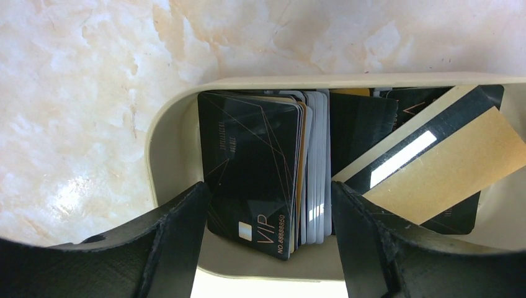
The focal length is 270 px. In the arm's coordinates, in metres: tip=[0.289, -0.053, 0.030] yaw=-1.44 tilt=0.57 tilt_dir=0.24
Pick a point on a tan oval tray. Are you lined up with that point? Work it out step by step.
Tan oval tray: pixel (162, 143)
Where the gripper would land: (267, 183)
Offset right in the picture ≈ -0.050 m
Offset up in the picture ≈ 0.027 m
Picture right, in the arm's axes = (cos(yaw), sin(yaw)) = (cos(-1.44), sin(-1.44)) = (0.130, -0.991)
Picture up, in the arm's axes = (-sin(yaw), cos(yaw)) = (0.991, 0.130)
Move = offset right * picture right + offset up * picture up = -0.050 * (0.130, -0.991) + 0.027 * (0.991, 0.130) = (0.020, 0.053) m
Goal = tip + move = (0.289, -0.053) + (0.020, 0.053) = (0.309, 0.000) m
Distance to move = sqrt(0.020^2 + 0.053^2) = 0.057 m
Lined up (within 0.02 m)? 0.057 >= 0.02, so no
